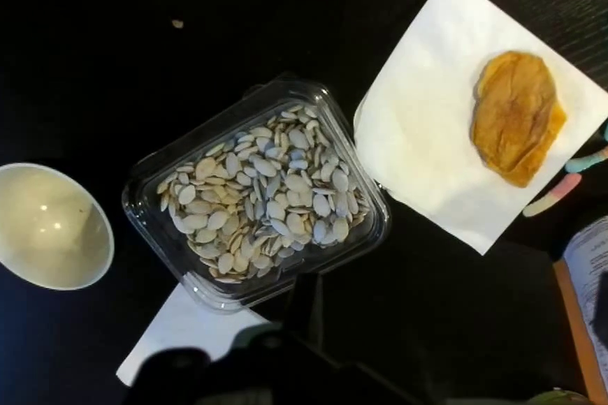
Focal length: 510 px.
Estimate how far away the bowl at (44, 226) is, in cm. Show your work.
Physical span ≈ 9.2 cm
Edge pixels: (10, 270), (77, 183)
Apparent span = sqrt((77 - 10)^2 + (270 - 183)^2) = 110 px
Depth = focal length * physical span / apparent span = 510 * 9.2 / 110 = 42.7 cm
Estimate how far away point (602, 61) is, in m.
0.393
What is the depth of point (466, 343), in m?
0.516
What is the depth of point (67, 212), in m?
0.474
